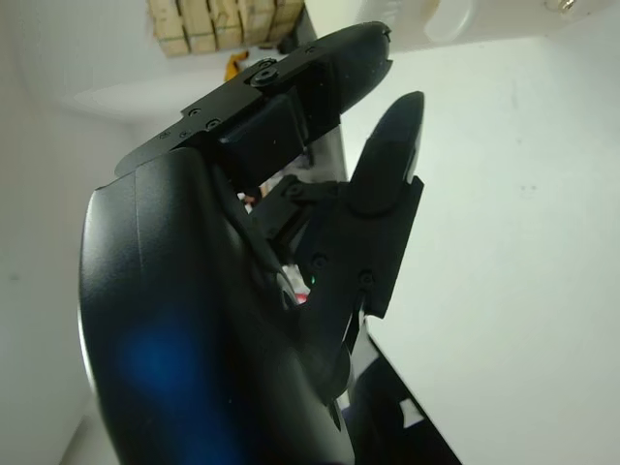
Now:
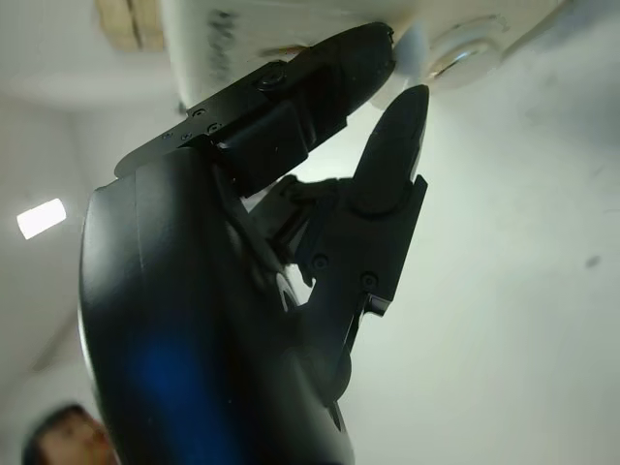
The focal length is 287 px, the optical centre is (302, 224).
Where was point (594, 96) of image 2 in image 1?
out of view
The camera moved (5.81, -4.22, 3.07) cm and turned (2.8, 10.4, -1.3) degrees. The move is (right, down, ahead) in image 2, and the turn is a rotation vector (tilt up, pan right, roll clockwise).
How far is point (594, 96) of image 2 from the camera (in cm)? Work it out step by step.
Match in image 1: out of view, so can't triangulate
Estimated depth ≈ 10.0 cm
